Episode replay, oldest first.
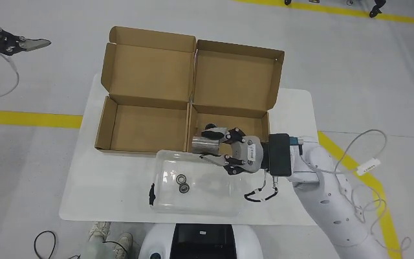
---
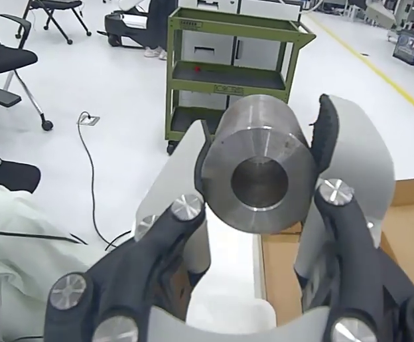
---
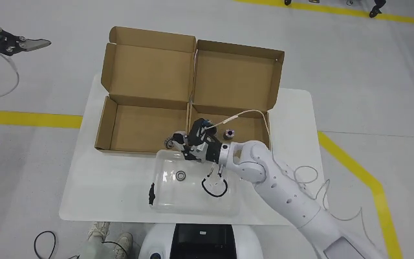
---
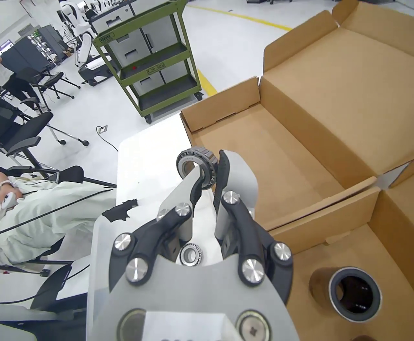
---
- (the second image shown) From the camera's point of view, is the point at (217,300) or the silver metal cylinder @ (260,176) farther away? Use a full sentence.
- Between the silver metal cylinder @ (260,176) and the point at (217,300), the object deeper in the scene is the point at (217,300).
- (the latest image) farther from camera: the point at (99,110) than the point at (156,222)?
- Yes.
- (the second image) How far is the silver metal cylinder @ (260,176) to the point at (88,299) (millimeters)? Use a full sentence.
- The estimated distance from the point at (88,299) to the silver metal cylinder @ (260,176) is 56 millimeters.
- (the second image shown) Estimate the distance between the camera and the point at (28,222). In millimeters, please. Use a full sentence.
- The point at (28,222) is at a depth of 692 millimeters.
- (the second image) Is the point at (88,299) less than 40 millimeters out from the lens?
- No.
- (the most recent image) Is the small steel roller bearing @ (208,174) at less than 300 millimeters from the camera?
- Yes.
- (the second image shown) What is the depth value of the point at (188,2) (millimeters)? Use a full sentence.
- The point at (188,2) has a depth from the camera of 1720 millimeters.
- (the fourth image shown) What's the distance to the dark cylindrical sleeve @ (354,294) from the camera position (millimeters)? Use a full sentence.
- The z-distance from the camera to the dark cylindrical sleeve @ (354,294) is 144 millimeters.
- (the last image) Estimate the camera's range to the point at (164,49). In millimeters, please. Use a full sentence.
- Looking through the camera, the point at (164,49) is about 1413 millimeters away.
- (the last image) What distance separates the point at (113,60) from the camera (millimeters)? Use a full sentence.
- The camera sees the point at (113,60) at a depth of 1289 millimeters.
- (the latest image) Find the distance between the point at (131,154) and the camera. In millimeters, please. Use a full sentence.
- The point at (131,154) appears at a camera distance of 461 millimeters.
